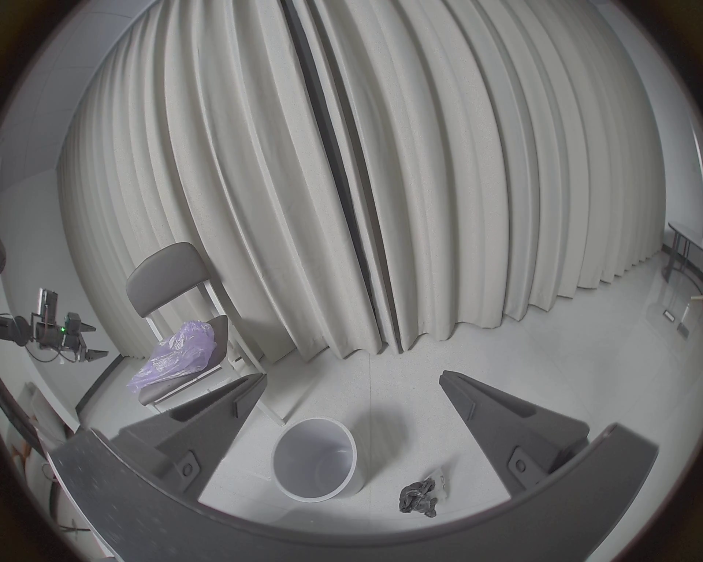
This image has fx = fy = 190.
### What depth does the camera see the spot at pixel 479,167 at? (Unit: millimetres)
527 millimetres.

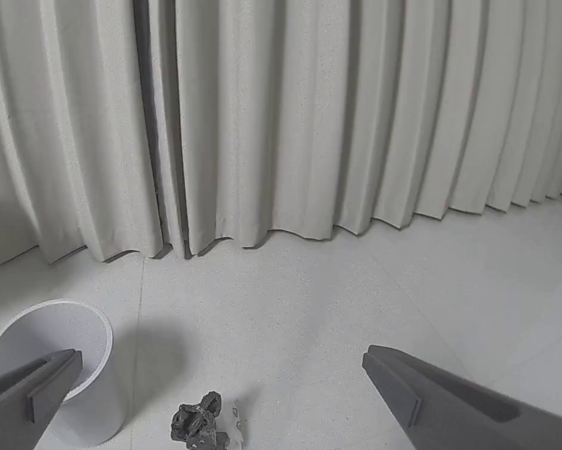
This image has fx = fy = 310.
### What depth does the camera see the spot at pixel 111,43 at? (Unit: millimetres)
641 millimetres.

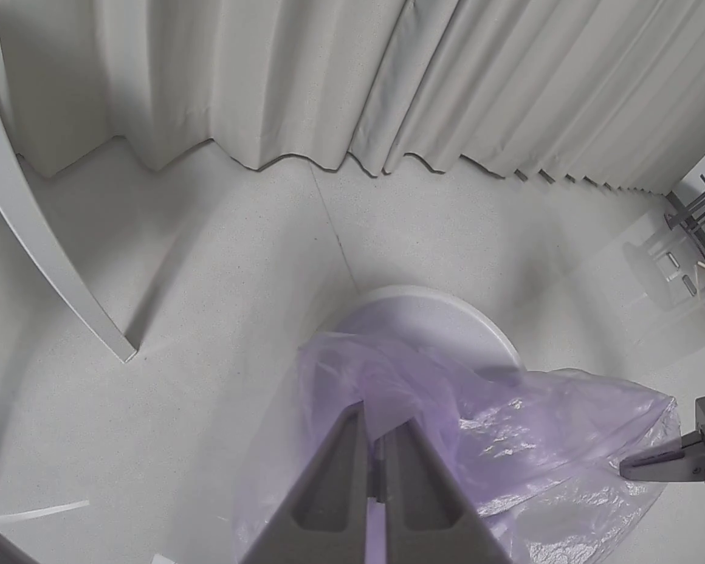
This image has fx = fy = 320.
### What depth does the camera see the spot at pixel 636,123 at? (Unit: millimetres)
913 millimetres.

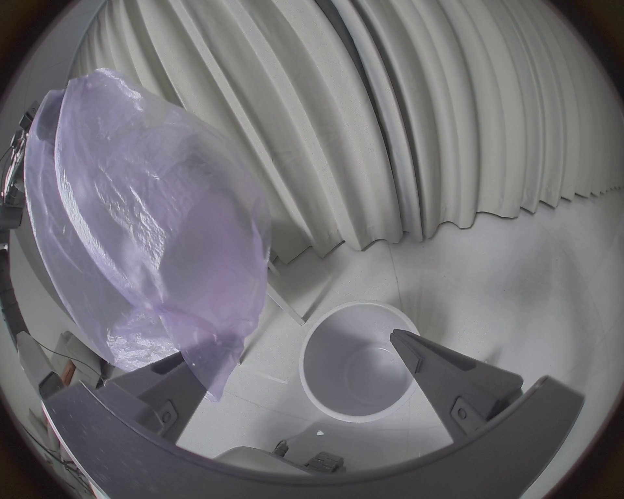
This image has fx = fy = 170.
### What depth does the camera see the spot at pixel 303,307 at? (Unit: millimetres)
694 millimetres.

